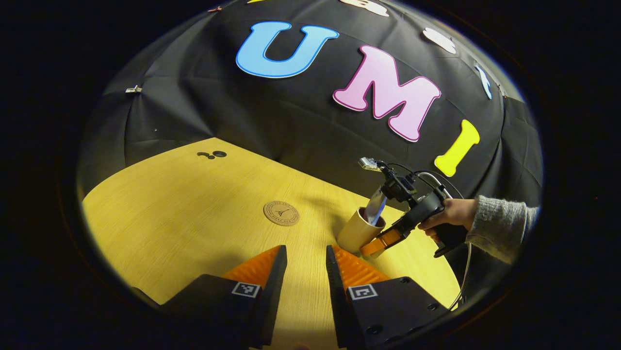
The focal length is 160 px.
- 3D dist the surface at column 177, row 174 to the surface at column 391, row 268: 24 inches
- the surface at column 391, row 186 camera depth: 11 inches
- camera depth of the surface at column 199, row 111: 18 inches
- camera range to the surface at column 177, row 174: 12 inches
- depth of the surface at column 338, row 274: 4 inches
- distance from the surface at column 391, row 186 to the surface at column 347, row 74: 16 inches
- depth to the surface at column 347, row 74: 15 inches
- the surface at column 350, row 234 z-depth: 12 inches
